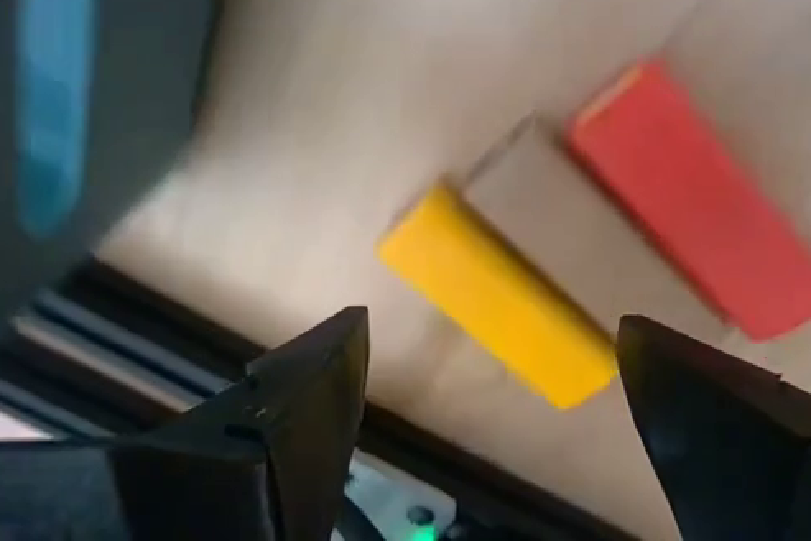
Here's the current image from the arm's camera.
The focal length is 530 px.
1. Suppose the red block @ (647, 147) and the yellow block @ (443, 252) swapped spots. In the image, which side of the red block @ (647, 147) would the yellow block @ (443, 252) then be on: left or right?
(A) left (B) right
(B)
2. To move the red block @ (647, 147) farther from the frame's centre, would a right or left pan of the camera help?
(A) right (B) left
(B)
3. If this photo were rotated 180 degrees, which would then sit nearer the top edge, the yellow block @ (443, 252) or the red block @ (647, 147)?
(A) the yellow block (B) the red block
(A)
